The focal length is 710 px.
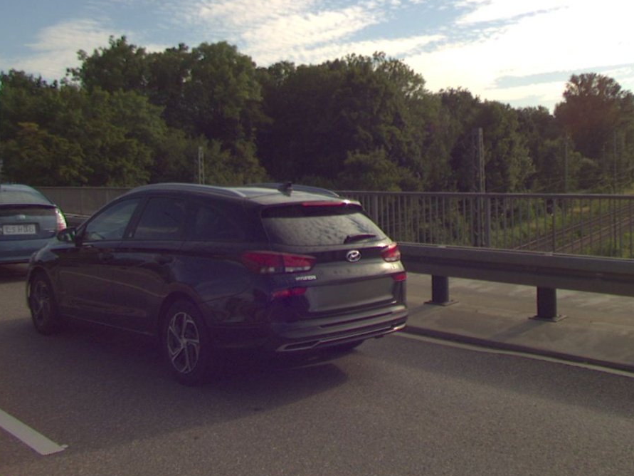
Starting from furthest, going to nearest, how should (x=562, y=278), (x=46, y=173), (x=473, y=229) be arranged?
(x=46, y=173)
(x=473, y=229)
(x=562, y=278)

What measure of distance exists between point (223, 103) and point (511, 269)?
7318cm

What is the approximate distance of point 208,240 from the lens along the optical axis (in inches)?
210

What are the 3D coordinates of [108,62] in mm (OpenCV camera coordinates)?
(-22726, -18688, 77314)

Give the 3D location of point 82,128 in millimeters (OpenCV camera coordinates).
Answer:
(-20306, -9293, 62049)

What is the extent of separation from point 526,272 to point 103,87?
77.1m

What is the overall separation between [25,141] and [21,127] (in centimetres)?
122

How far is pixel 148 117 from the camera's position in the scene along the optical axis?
66.1 m

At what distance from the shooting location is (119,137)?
58447 millimetres

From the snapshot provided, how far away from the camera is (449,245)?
795 centimetres

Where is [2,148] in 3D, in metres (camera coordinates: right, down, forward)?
(-28.16, -7.86, 64.81)

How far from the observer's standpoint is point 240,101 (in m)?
76.0

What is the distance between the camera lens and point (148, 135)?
64575 millimetres

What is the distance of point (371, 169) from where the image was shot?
62980mm

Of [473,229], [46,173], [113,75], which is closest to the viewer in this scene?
[473,229]

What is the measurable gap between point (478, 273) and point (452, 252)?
14.8 inches

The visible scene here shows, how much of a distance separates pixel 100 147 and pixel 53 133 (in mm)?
5549

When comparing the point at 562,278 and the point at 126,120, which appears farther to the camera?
the point at 126,120

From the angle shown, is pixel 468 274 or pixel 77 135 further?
pixel 77 135

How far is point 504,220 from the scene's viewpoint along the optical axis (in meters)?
10.3

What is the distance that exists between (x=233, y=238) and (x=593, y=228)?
595cm

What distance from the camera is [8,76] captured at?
77.9m

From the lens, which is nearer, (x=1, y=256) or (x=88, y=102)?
(x=1, y=256)
